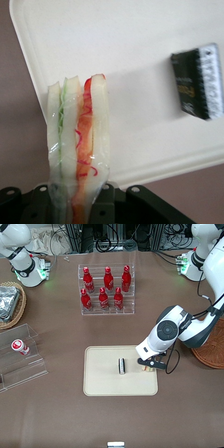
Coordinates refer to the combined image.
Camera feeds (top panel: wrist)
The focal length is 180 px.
the point at (74,64) / the sandwich at (77,139) distance (cm): 12
lens-to-sandwich at (77,139) distance (cm): 12
farther item, the point at (140,133) vs the point at (198,114): point at (140,133)
distance from camera to the point at (69,87) (cm): 14
the point at (218,168)/the point at (146,21) farther from lens: point at (218,168)
true distance the point at (218,168) to the point at (18,66) (cm): 30
the point at (18,66) distance from viewpoint (cm): 21
